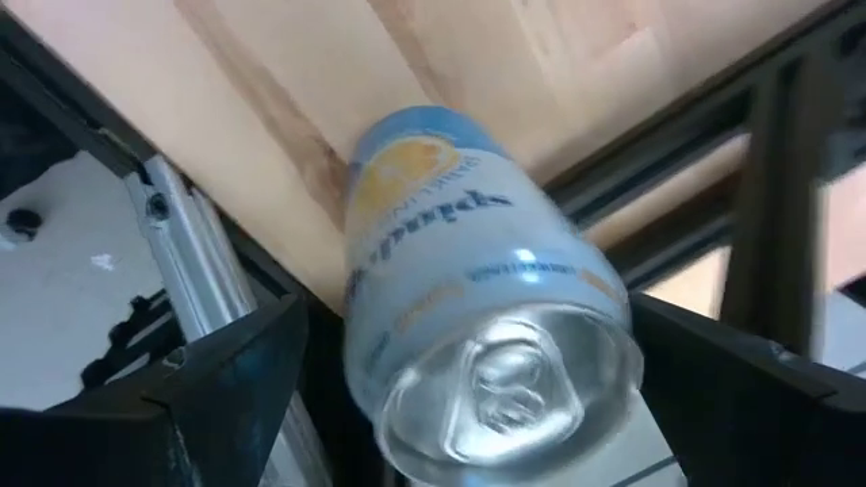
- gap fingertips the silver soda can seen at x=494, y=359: 1.7 centimeters.
